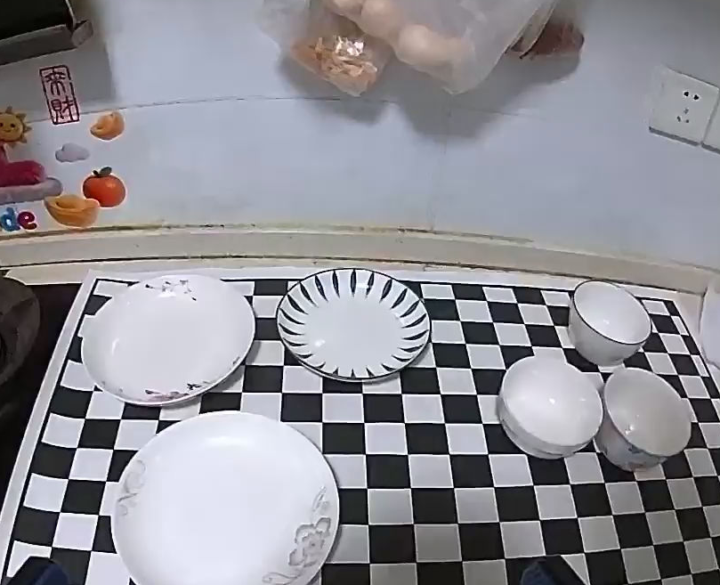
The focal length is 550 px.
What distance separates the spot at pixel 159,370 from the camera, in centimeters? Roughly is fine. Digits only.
58
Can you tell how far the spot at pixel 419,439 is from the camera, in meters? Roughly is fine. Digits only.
0.54
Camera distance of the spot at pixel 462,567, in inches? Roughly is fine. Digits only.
17
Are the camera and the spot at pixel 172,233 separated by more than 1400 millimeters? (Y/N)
N
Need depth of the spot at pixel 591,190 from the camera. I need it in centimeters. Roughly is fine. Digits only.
68
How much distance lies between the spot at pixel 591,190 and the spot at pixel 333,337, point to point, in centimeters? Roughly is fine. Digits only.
40
